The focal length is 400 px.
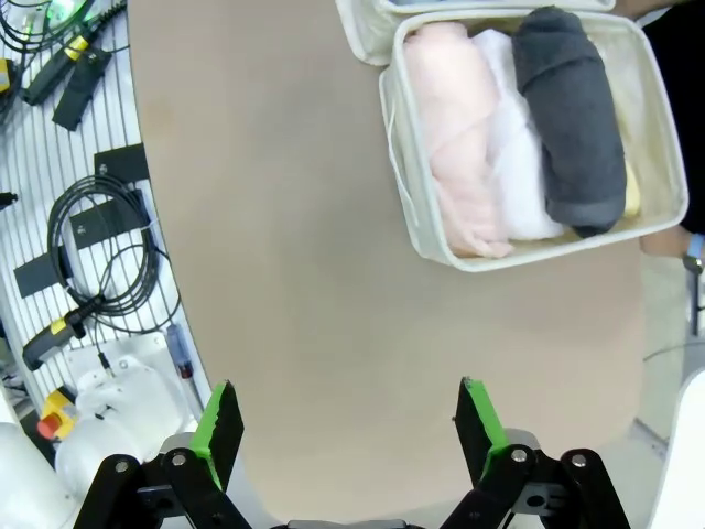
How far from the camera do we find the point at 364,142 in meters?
0.421

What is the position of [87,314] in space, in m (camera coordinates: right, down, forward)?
(-0.445, 0.071, 0.564)

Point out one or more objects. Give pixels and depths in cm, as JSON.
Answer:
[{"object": "pink roll", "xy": [457, 132], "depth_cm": 32.9}, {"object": "yellow roll", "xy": [633, 198], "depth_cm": 36.5}]

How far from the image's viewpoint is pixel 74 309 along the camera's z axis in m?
0.562

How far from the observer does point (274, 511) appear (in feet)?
1.668

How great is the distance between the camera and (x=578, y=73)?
0.847 feet

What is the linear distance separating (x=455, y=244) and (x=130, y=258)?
502 mm

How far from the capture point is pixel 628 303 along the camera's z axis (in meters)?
0.458

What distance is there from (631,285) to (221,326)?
54.0cm

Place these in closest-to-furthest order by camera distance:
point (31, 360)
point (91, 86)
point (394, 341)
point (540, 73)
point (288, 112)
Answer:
1. point (540, 73)
2. point (288, 112)
3. point (394, 341)
4. point (91, 86)
5. point (31, 360)

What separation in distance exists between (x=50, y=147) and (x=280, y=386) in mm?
588

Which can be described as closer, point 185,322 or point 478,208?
point 478,208

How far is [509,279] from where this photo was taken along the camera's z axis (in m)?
0.450

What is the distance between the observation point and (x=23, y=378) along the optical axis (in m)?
0.599

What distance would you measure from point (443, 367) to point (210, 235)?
31.7cm

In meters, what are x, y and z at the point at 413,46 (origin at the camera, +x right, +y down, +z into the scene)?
(0.052, -0.193, 0.302)

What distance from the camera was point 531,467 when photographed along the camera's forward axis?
85mm

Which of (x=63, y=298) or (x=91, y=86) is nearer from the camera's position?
(x=91, y=86)
